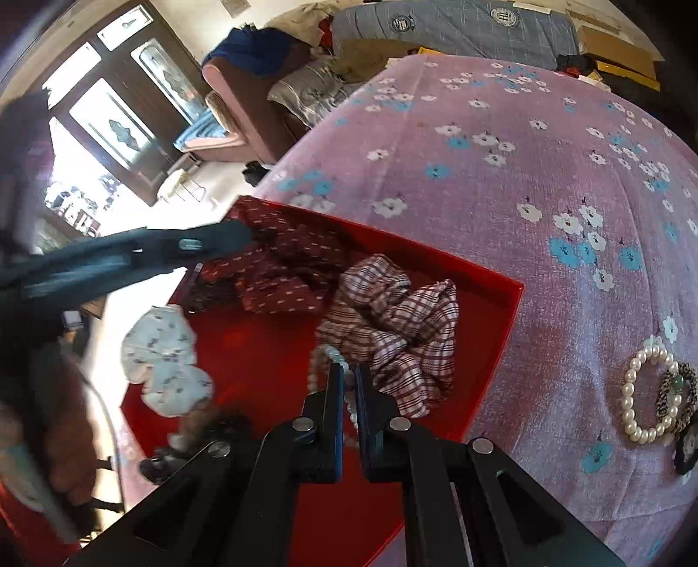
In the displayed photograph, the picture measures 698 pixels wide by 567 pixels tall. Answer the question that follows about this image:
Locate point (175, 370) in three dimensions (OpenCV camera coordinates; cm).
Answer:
(-11.1, 4.6, 14.6)

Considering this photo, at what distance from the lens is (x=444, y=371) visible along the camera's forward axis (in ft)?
0.416

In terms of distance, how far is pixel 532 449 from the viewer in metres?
0.108

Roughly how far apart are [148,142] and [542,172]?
358.8cm

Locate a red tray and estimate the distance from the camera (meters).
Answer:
[493, 332], 0.141 meters

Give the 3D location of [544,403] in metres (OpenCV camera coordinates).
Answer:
(0.117, 0.060, 0.116)

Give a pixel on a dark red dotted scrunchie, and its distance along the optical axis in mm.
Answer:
(283, 266), 171 mm

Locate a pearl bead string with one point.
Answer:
(322, 362)

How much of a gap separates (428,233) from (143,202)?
11.638ft

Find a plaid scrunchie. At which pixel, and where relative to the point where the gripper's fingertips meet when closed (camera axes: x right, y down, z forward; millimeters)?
[392, 323], offset (24, -25, 10)

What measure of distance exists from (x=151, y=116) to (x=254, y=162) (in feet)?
6.803

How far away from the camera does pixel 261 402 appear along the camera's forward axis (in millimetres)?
171

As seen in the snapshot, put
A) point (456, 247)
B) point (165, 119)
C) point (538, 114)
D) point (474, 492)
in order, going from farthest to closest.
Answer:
point (165, 119)
point (538, 114)
point (456, 247)
point (474, 492)

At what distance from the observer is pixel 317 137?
0.289m

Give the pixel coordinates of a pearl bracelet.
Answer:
(641,393)

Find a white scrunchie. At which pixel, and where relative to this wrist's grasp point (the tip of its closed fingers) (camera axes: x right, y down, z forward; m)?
(165, 362), offset (-0.120, 0.004, 0.017)

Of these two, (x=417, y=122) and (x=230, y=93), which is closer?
(x=417, y=122)

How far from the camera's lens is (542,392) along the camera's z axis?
11.9cm

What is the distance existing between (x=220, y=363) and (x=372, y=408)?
0.155 m

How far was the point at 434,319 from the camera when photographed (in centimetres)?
13.3

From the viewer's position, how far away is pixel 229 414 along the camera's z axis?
6.26 inches

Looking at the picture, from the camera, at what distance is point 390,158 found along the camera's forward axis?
9.27 inches

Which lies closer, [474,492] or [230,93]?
[474,492]
